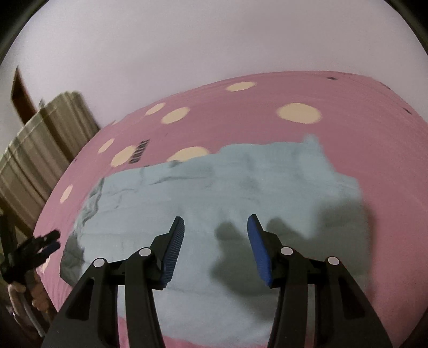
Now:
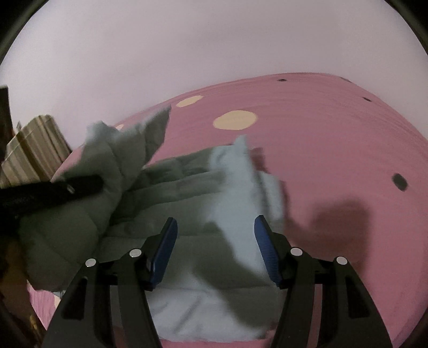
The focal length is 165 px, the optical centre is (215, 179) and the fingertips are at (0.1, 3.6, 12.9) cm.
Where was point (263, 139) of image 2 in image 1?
[333, 137]
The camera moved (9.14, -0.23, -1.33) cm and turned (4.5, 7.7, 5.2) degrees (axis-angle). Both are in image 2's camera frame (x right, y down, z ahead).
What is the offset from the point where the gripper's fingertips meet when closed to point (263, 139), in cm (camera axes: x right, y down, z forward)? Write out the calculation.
Match in image 1: (333, 137)
Lens distortion: too large to triangulate
Depth by eye ~ 29.9 cm
Right of the camera ~ 9.2 cm
Down from the camera ~ -7.7 cm
Offset = (right, down, depth) - fingertips = (9.2, -7.7, 29.9) - (0.1, 3.6, 12.9) = (9.1, -11.3, 17.0) cm
Would closing now pinch that exact spot? no
